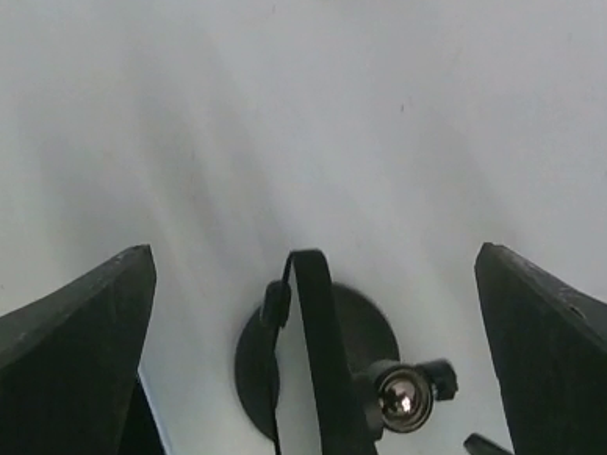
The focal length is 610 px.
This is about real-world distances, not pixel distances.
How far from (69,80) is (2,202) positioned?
0.09 m

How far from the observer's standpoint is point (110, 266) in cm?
13.1

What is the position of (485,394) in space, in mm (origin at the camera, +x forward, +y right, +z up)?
(448, 132, -120)

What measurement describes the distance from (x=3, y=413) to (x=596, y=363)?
8.0 cm

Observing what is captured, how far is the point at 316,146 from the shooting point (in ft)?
1.47

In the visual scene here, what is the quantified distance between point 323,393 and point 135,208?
243 millimetres

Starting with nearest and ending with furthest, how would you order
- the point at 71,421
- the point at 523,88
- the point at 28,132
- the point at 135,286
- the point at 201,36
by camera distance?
the point at 71,421
the point at 135,286
the point at 28,132
the point at 201,36
the point at 523,88

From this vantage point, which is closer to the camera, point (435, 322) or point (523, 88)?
point (435, 322)

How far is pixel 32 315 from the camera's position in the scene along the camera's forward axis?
0.10m

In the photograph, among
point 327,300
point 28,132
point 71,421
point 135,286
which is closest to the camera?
point 71,421

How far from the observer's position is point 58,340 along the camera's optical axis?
99mm

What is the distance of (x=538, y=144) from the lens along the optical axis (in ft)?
1.59

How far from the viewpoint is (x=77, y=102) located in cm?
41.7

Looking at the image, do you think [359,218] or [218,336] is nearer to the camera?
[218,336]

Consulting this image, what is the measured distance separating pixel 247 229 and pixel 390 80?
160mm

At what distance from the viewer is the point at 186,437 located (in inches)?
15.94

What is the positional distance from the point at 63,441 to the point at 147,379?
315 millimetres

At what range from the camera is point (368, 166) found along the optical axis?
45.3cm

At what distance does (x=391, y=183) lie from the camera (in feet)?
1.49

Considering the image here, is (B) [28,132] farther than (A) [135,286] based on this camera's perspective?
Yes

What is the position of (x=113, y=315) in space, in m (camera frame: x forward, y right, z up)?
(0.123, -0.037, -0.017)

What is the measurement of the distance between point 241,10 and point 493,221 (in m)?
0.25

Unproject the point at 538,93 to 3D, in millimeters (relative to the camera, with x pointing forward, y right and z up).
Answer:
(490, 194, 111)
